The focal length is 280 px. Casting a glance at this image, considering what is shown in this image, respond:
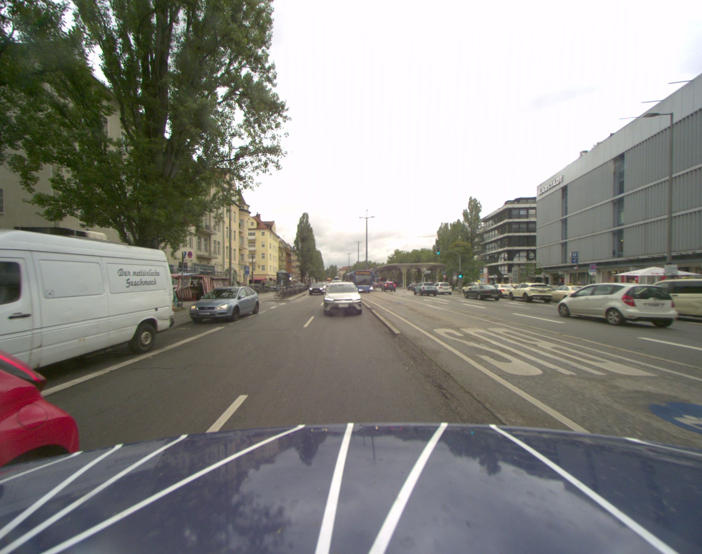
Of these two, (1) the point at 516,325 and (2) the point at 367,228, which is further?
(2) the point at 367,228

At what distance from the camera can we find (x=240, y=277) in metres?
57.9

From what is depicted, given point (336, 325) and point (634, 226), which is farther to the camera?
point (634, 226)

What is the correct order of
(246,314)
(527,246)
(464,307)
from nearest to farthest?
(246,314)
(464,307)
(527,246)

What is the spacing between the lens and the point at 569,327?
417 inches

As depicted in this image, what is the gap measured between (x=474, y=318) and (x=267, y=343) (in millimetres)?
8630

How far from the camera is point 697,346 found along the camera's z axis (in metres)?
7.56

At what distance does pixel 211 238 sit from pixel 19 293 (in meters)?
45.0

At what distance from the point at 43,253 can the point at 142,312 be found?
2.31 meters

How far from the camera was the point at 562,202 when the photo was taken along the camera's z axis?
47511mm

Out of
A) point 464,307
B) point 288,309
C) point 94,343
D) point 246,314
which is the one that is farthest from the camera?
point 464,307

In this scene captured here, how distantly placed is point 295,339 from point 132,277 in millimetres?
4284

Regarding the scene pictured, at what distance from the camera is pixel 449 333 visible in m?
8.27

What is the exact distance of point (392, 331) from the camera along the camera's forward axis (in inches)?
343

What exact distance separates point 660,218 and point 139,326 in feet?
147

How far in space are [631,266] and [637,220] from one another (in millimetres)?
5743

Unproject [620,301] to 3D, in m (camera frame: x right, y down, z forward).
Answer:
(9.64, 0.87, 9.88)

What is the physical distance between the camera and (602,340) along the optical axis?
802cm

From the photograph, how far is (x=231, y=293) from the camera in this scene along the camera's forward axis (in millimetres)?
14241

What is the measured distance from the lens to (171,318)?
7.50m

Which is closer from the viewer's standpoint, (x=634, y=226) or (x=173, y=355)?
(x=173, y=355)

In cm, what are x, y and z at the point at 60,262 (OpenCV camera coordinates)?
(-492, -24, 470)

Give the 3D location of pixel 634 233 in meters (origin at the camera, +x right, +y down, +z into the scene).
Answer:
(33.51, -5.05, 32.89)
